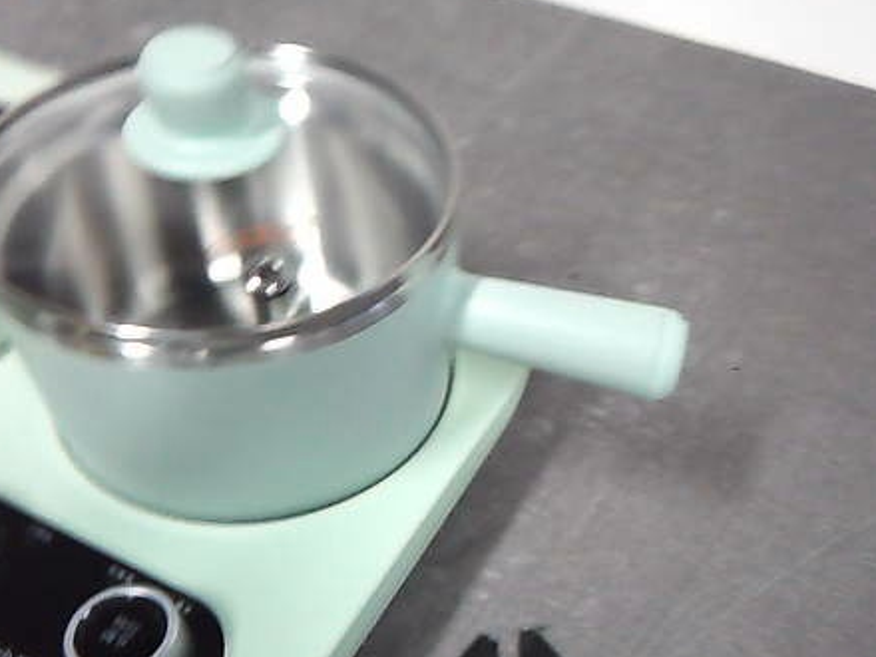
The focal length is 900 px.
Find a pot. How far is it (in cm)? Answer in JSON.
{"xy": [273, 223], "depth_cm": 30.4}
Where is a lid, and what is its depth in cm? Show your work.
Position in the image: (162, 182)
Endpoints: (177, 28), (231, 357)
Span in pixels = sqrt((231 - 177)^2 + (357 - 28)^2) = 333 px
True span ≈ 9.9 cm
Depth = focal length * true span / span in pixels = 900 * 9.9 / 333 = 26.8 cm
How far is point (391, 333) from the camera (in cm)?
27.9
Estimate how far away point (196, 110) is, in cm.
26.3
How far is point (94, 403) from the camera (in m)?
0.28
